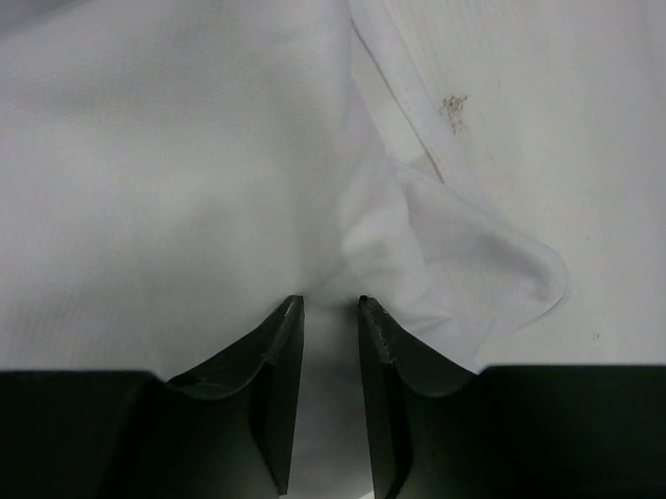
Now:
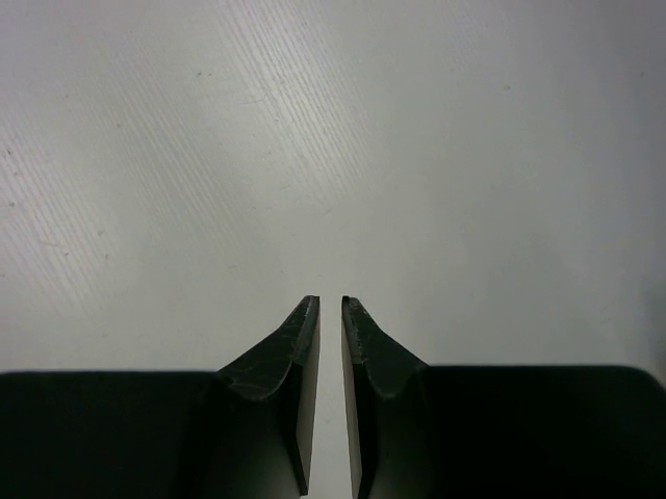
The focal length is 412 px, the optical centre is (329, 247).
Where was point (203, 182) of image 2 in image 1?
out of view
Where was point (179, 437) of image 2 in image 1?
on the gripper
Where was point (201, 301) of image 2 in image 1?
out of view
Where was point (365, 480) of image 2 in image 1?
on the gripper
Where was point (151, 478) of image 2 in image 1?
on the gripper
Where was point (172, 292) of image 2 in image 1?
out of view
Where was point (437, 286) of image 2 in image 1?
out of view
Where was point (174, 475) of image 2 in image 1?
on the gripper
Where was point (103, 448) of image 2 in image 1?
on the gripper
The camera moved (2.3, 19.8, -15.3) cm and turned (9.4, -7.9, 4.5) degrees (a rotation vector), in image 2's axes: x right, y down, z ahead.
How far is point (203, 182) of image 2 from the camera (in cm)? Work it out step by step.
In image 1: out of view, so can't triangulate
Depth by eye: about 29.6 cm
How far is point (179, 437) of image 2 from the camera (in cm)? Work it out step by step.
In image 1: it moves with the camera, so can't triangulate
Depth by eye: about 3.1 cm
